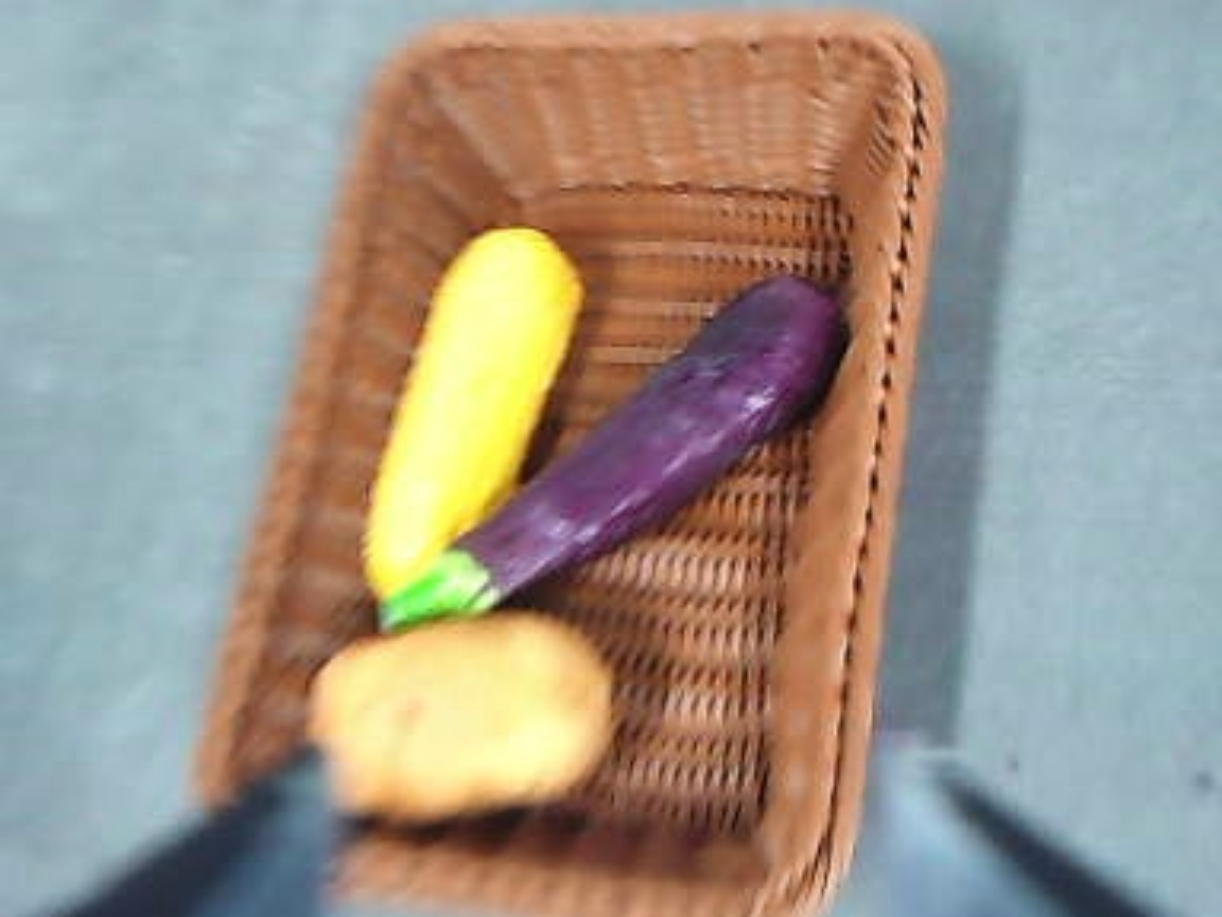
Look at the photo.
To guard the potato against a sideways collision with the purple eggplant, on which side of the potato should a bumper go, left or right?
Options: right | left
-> right
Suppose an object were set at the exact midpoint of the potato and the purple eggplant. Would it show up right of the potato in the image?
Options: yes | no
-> yes
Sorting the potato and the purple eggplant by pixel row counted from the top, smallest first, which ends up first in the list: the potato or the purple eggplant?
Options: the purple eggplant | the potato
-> the purple eggplant
